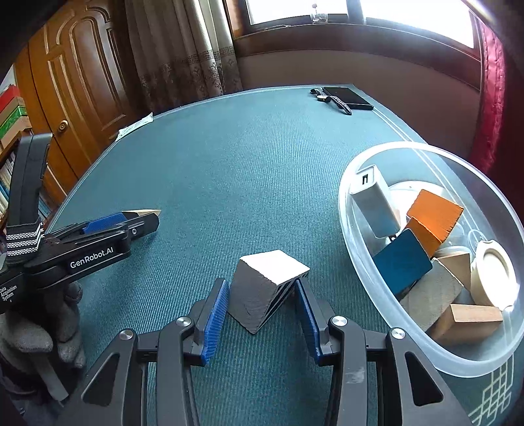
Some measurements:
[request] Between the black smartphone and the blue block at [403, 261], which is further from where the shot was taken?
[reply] The black smartphone
